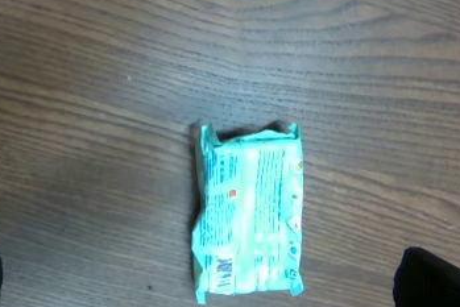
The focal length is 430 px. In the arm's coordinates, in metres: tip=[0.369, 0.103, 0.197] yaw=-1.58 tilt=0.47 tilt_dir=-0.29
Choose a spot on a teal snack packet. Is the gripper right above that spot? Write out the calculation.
Teal snack packet: at (248, 228)
Spot straight below the gripper: (150, 160)
Error right in the image: about 0.063 m
Error up in the image: about -0.042 m
Image right, in the arm's axes = (cos(yaw), sin(yaw)) = (cos(-1.58), sin(-1.58)) = (-0.009, -1.000)
Image up, in the arm's axes = (-sin(yaw), cos(yaw)) = (1.000, -0.009)
Move = error right * image right + error up * image up = 0.063 * (-0.009, -1.000) + (-0.042) * (1.000, -0.009) = (-0.043, -0.063) m
Target = tip + move = (0.369, 0.103) + (-0.043, -0.063) = (0.326, 0.040) m
Distance to move = sqrt((-0.043)^2 + (-0.063)^2) = 0.076 m
Lined up (within 0.02 m)? 0.076 >= 0.02, so no
